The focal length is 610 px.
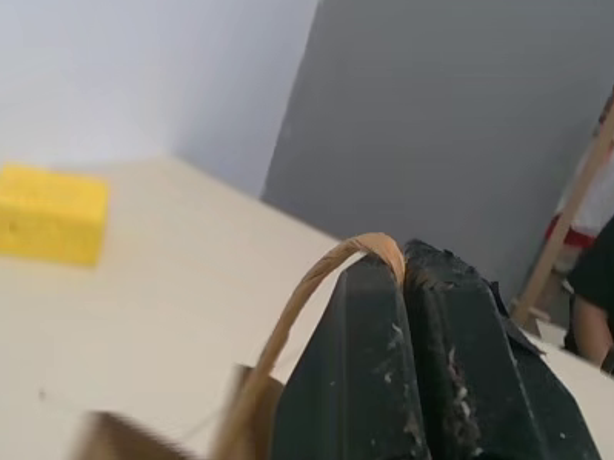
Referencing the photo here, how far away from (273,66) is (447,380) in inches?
36.57

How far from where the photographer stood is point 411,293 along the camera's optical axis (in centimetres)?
8.1

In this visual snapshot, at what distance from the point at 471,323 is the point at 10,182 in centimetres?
55.8

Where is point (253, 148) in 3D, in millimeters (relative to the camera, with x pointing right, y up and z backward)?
(-86, 133, -1006)

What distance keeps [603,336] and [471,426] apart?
1159mm

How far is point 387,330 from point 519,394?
0.62 inches

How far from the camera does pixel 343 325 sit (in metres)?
0.070

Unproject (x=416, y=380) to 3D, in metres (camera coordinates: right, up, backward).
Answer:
(0.011, -0.016, -0.063)

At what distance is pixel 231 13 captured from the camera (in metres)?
0.830

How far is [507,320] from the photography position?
7.3cm

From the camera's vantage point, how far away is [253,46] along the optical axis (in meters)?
0.894

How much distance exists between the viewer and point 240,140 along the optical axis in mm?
974

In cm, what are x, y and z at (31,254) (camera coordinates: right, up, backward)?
(-23.1, -2.1, -53.3)

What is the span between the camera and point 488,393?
0.200 feet

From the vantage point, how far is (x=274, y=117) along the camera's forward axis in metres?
1.016

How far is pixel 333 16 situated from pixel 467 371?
97.5cm

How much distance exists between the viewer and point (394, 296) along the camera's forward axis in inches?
2.97
